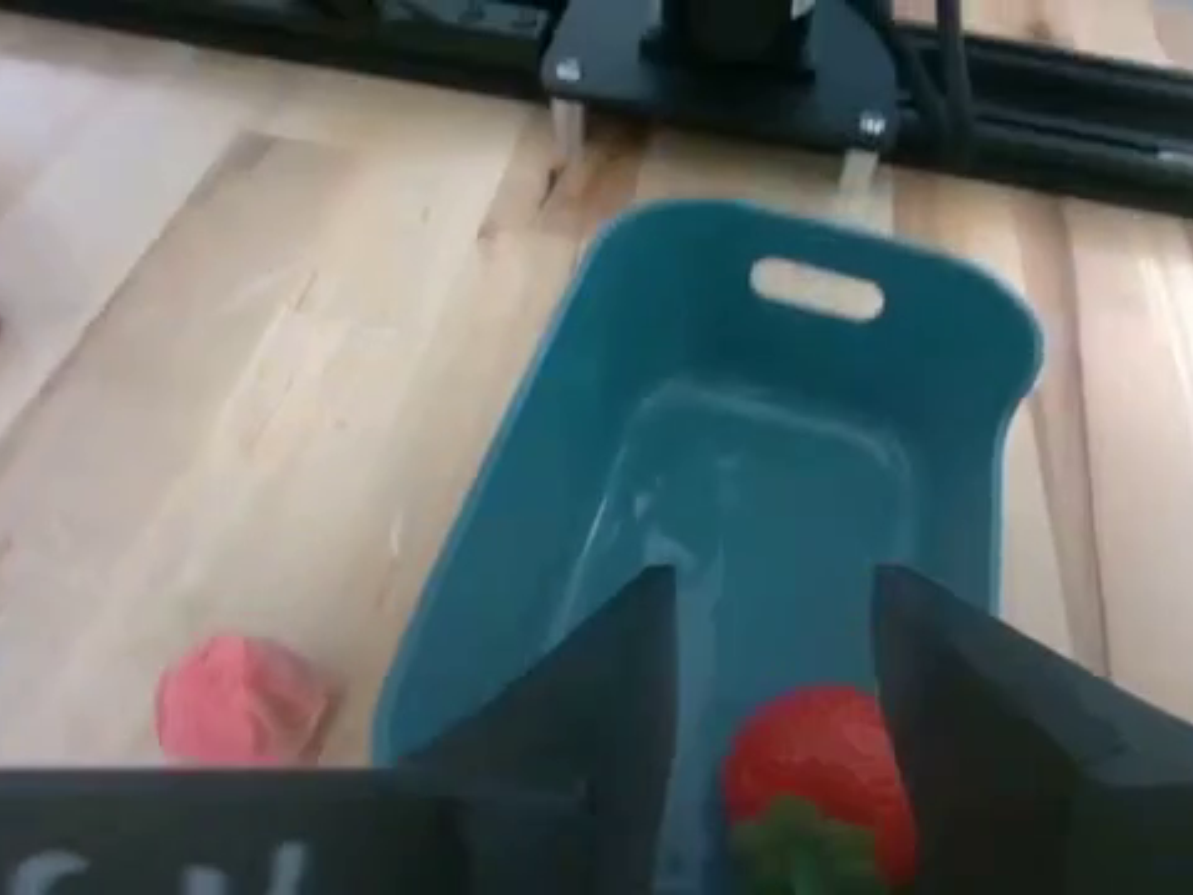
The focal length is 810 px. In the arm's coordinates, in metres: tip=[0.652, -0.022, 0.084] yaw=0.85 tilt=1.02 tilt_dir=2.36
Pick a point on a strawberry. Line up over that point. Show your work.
Strawberry: at (811, 784)
Going straight down, the gripper lands at: (734, 731)
Offset right in the picture ≈ 0.013 m
Offset up in the picture ≈ -0.011 m
Picture right, in the arm's axes = (cos(yaw), sin(yaw)) = (cos(0.85), sin(0.85)) = (0.660, 0.751)
Picture up, in the arm's axes = (-sin(yaw), cos(yaw)) = (-0.751, 0.660)
Move = offset right × picture right + offset up × picture up = 0.013 × (0.660, 0.751) + (-0.011) × (-0.751, 0.660) = (0.017, 0.003) m
New position = tip + move = (0.652, -0.022) + (0.017, 0.003) = (0.669, -0.019) m
Distance to move = √(0.017² + 0.003²) = 0.017 m
Lined up before moving (within 0.02 m)? 0.017 < 0.02, so yes
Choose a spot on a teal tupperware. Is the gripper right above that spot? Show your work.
Teal tupperware: at (751, 438)
Going straight down, the gripper lands at: (734, 731)
Offset right in the picture ≈ 0.008 m
Offset up in the picture ≈ 0.087 m
Picture right, in the arm's axes = (cos(yaw), sin(yaw)) = (cos(0.85), sin(0.85)) = (0.660, 0.751)
Picture up, in the arm's axes = (-sin(yaw), cos(yaw)) = (-0.751, 0.660)
Move = offset right × picture right + offset up × picture up = 0.008 × (0.660, 0.751) + 0.087 × (-0.751, 0.660) = (-0.060, 0.063) m
New position = tip + move = (0.652, -0.022) + (-0.060, 0.063) = (0.592, 0.041) m
Distance to move = √((-0.060)² + 0.063²) = 0.087 m
Lined up (within 0.02 m)? 0.087 ≥ 0.02, so no
